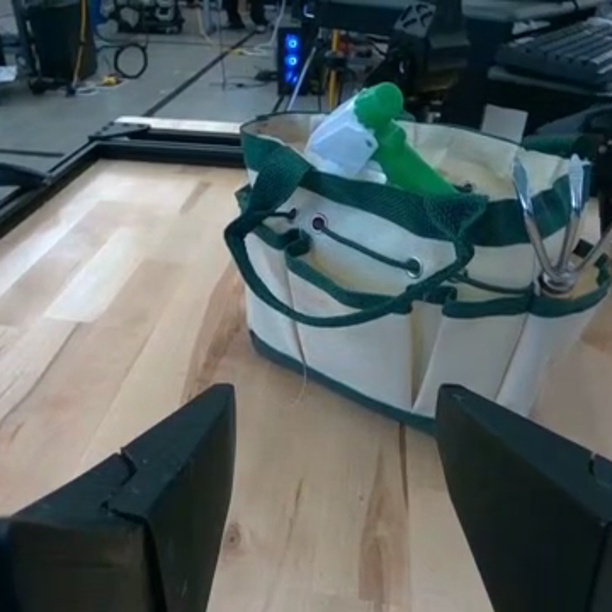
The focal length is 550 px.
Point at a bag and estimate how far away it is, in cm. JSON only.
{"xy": [398, 306], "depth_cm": 26.8}
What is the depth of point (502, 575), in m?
0.081
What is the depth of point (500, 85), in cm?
89.7
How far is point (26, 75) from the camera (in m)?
3.775
